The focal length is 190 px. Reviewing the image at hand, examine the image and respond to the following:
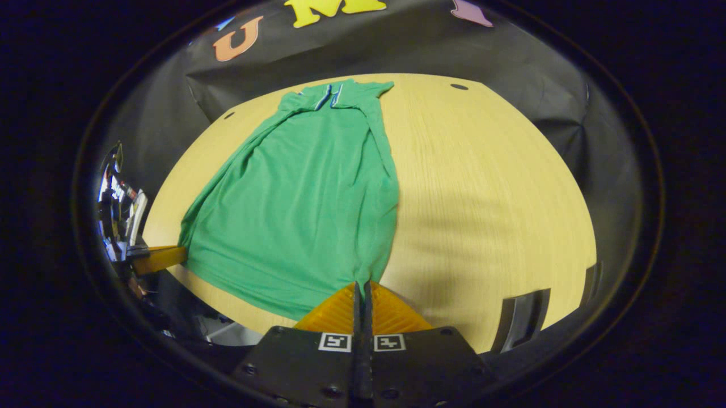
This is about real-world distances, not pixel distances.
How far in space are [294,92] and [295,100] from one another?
7.2 centimetres

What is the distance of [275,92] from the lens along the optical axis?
1.705ft

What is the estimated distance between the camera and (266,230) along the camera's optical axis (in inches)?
6.79

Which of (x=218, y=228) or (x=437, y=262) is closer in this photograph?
(x=437, y=262)

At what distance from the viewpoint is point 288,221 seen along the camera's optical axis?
0.18 metres

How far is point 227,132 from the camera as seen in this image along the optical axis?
1.205ft

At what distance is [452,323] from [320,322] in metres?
0.10

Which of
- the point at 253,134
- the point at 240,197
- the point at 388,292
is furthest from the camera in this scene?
the point at 253,134

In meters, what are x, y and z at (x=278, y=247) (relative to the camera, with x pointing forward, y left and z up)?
(0.161, 0.085, -0.043)

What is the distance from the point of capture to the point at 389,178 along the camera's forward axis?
191 millimetres

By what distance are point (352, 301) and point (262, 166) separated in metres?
0.23

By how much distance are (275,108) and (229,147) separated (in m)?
0.18

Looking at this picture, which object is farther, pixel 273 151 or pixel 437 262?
pixel 273 151

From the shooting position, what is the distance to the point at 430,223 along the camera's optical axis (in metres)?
0.16

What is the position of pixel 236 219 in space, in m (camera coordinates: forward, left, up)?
(0.186, 0.159, -0.015)

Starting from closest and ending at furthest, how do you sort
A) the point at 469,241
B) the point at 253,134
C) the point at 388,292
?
the point at 388,292 < the point at 469,241 < the point at 253,134

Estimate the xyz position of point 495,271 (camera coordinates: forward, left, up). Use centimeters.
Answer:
(12.2, -11.7, -6.3)

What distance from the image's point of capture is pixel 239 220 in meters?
0.18

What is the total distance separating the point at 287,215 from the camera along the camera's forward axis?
181mm

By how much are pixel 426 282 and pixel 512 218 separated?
12.0 cm

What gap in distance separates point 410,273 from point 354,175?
0.13 m

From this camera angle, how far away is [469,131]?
0.747 feet

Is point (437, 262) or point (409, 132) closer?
point (437, 262)
